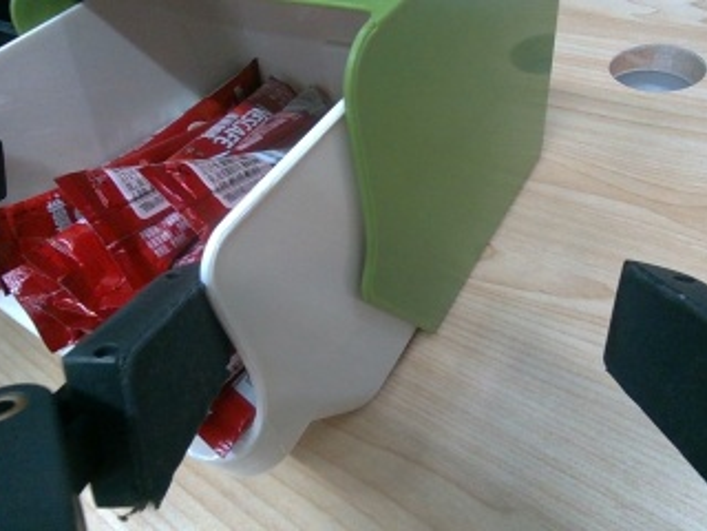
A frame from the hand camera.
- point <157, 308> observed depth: 7.5 cm
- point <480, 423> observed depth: 16.8 cm
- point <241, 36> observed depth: 21.2 cm
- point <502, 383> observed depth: 17.5 cm
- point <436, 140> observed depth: 13.5 cm
